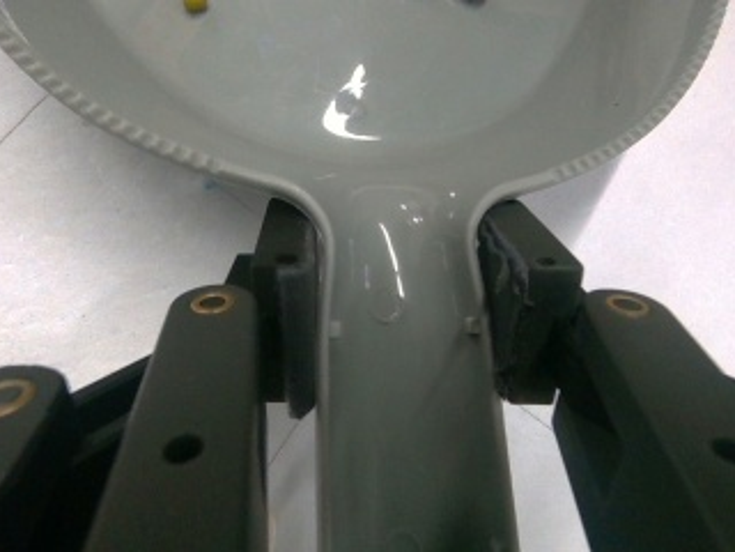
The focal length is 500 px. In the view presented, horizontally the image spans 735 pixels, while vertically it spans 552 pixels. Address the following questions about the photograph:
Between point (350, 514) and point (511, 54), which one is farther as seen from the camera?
point (511, 54)

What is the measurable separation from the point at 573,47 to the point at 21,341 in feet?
0.48

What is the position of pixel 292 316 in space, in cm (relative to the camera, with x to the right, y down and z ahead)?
(-1.2, 0.6, 7.9)

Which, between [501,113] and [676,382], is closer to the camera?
[676,382]

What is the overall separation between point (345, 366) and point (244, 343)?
2.5 cm

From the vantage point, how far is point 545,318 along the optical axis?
80 mm

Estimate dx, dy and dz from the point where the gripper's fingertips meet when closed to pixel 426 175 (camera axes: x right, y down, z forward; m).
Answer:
(0.010, -0.017, 0.001)

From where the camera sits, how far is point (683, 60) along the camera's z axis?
0.10 meters

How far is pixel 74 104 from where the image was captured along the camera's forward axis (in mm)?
80

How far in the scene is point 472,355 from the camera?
3.48 inches

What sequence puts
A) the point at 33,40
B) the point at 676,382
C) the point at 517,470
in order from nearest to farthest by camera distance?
the point at 676,382 < the point at 33,40 < the point at 517,470

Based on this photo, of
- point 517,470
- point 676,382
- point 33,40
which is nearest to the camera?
point 676,382

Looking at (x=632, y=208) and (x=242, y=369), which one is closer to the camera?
(x=242, y=369)

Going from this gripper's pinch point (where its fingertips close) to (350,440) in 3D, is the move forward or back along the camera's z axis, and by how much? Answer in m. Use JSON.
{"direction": "back", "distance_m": 0.024}

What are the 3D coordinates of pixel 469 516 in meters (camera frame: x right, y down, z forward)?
(0.016, 0.037, 0.078)

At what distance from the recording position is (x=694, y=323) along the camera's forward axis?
0.444 feet

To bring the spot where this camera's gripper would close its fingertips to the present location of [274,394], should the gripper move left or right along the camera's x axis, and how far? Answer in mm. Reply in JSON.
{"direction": "left", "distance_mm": 19}

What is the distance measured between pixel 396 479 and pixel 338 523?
0.039 ft

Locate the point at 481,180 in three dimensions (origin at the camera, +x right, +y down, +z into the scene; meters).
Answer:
(0.023, -0.020, 0.103)

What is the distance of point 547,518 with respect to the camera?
0.12 meters

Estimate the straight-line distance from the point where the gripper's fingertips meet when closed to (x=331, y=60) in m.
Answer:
0.05

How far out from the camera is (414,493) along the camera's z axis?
0.260 ft

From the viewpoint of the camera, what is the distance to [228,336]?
69 mm

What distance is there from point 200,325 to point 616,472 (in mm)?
59

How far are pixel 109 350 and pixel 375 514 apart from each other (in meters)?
0.07

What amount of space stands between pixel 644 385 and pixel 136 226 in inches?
4.10

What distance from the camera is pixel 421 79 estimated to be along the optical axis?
12.1 cm
